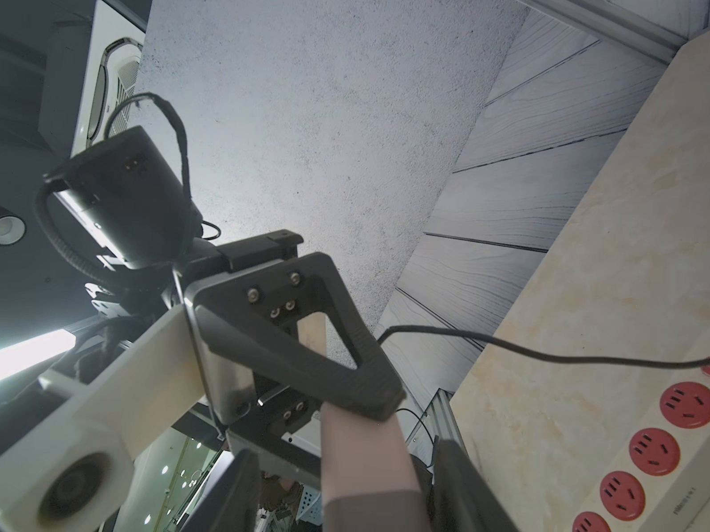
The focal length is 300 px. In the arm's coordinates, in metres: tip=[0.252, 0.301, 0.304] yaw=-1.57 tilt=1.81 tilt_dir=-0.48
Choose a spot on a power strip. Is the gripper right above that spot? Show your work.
Power strip: pixel (655, 451)
Where the gripper would land: (346, 456)
Offset right in the picture ≈ 0.066 m
Offset up in the picture ≈ 0.158 m
Picture right, in the arm's axes = (cos(yaw), sin(yaw)) = (cos(-1.57), sin(-1.57)) = (0.001, -1.000)
Picture up, in the arm's axes = (-sin(yaw), cos(yaw)) = (1.000, 0.001)
Move = offset right × picture right + offset up × picture up = 0.066 × (0.001, -1.000) + 0.158 × (1.000, 0.001) = (0.158, -0.066) m
New position = tip + move = (0.252, 0.301) + (0.158, -0.066) = (0.410, 0.235) m
Distance to move = √(0.158² + (-0.066)²) = 0.171 m
Lined up (within 0.02 m)? 0.171 ≥ 0.02, so no
